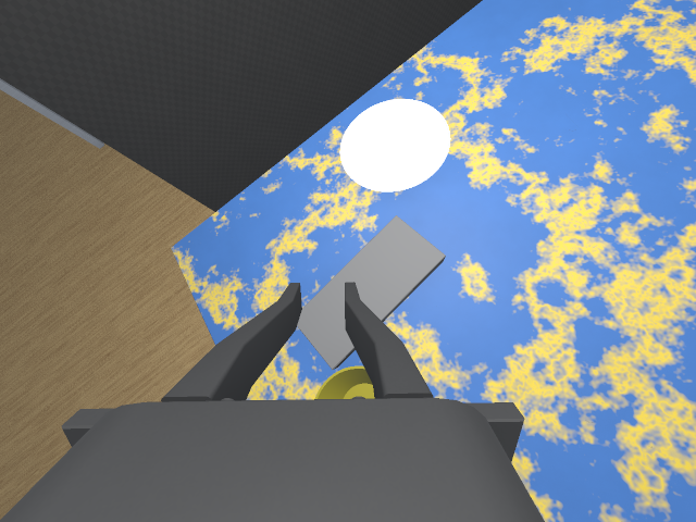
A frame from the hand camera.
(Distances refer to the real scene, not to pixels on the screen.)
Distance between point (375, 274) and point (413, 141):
19.8 centimeters
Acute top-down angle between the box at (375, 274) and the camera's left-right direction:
43°
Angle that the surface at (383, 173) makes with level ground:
0°
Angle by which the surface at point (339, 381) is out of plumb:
30°
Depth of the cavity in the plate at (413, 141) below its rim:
0.9 centimeters
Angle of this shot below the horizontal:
70°
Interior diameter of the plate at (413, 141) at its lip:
14.5 centimeters
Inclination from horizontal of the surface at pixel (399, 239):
0°
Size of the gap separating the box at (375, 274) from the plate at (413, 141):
3.9 centimeters
